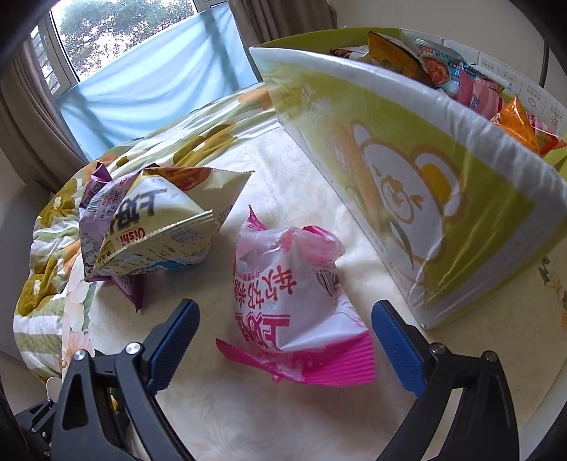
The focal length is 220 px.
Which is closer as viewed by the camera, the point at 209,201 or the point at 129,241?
the point at 129,241

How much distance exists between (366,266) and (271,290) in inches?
3.24

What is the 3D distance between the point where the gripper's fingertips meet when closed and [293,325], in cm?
4.2

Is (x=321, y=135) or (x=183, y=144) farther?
(x=183, y=144)

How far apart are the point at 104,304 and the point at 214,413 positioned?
18.1 cm

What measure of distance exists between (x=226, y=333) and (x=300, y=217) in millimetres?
108

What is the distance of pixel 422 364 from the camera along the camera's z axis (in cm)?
5.7

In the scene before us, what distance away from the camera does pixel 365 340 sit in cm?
7.2

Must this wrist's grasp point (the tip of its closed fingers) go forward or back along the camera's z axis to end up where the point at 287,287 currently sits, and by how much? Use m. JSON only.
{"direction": "back", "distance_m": 0.036}

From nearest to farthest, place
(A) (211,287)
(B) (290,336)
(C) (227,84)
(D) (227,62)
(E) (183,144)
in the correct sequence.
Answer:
(B) (290,336), (A) (211,287), (E) (183,144), (D) (227,62), (C) (227,84)

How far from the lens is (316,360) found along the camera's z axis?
81 millimetres

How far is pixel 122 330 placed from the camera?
157 millimetres

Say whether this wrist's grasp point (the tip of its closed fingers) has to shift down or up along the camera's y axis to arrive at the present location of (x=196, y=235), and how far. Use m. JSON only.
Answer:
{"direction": "up", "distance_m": 0.040}

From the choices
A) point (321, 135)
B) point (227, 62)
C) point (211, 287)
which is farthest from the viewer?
point (227, 62)

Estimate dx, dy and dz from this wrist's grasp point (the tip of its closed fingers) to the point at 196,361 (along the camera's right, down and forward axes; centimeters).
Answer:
(-6.6, 5.1, 0.3)

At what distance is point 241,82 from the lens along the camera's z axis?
1.135 meters

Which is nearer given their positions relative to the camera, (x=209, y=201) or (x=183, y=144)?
(x=209, y=201)

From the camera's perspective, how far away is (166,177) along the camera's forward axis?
0.136 m

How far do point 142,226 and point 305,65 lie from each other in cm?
13.0

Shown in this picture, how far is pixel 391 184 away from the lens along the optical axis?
0.272ft

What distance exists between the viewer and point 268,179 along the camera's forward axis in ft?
0.715

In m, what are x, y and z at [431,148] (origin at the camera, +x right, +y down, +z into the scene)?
(0.041, -0.026, 0.046)

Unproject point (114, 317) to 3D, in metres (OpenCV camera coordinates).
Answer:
(-0.180, 0.080, 0.167)

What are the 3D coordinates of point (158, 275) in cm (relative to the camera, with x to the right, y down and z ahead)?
(-12.1, 3.2, 18.1)

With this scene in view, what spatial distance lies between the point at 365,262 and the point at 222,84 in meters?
1.471

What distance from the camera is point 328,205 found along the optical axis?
18.2 cm

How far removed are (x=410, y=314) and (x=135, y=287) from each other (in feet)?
0.734
